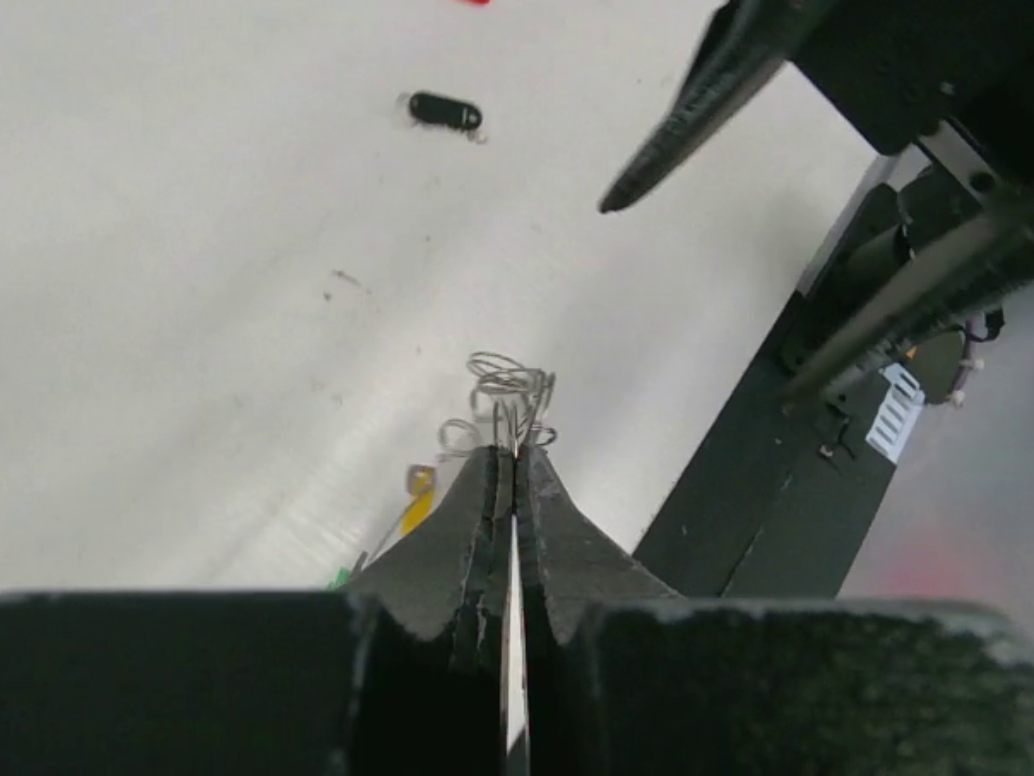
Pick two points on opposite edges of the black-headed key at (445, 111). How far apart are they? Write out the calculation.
Physical span ≈ 4.7 cm
Edges: (407, 104), (481, 119)
Span in pixels = √((481 - 407)² + (119 - 104)²) = 76 px
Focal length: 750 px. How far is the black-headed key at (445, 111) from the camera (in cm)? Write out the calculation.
Depth = focal length × physical span / span in pixels = 750 × 4.7 / 76 = 46.4 cm
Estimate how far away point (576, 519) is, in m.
0.103
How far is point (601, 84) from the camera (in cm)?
51.3
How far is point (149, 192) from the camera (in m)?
0.405
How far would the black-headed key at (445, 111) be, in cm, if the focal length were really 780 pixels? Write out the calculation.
Depth = focal length × physical span / span in pixels = 780 × 4.7 / 76 = 48.2 cm
